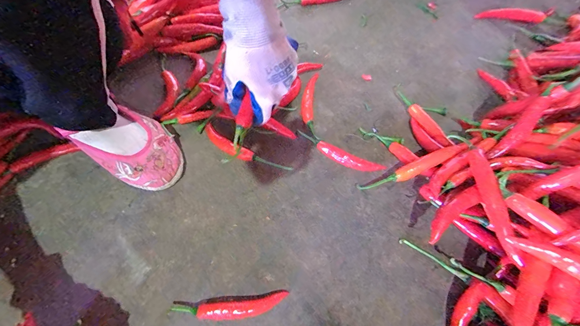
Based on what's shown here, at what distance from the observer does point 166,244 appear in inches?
14.17

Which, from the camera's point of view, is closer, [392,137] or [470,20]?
[392,137]

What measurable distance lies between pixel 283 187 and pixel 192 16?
374 mm

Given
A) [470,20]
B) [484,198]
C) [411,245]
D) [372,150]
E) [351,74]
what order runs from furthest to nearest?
1. [470,20]
2. [351,74]
3. [372,150]
4. [411,245]
5. [484,198]

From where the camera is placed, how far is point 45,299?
0.325 metres

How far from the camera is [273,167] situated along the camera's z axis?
408mm

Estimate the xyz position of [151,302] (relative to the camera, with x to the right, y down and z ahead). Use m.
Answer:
(-0.165, 0.166, 0.330)

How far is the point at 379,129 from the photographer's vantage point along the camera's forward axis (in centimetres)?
44.1

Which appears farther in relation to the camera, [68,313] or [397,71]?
[397,71]

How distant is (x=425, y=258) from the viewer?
13.86 inches

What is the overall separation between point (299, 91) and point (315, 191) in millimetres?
174

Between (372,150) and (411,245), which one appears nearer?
(411,245)

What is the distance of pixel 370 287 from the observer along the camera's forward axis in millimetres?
337

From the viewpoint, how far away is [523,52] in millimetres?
508

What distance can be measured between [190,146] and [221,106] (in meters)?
0.079

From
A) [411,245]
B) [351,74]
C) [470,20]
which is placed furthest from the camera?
[470,20]

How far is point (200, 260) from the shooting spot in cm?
35.1

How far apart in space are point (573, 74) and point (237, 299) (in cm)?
54.1

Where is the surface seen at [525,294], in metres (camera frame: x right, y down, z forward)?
(0.245, 0.137, 0.290)

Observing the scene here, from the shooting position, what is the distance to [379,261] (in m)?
0.351

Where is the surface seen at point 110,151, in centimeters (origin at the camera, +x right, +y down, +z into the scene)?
(-24.1, -1.6, 37.3)

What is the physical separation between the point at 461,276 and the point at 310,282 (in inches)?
7.22

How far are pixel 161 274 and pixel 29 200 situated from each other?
222mm
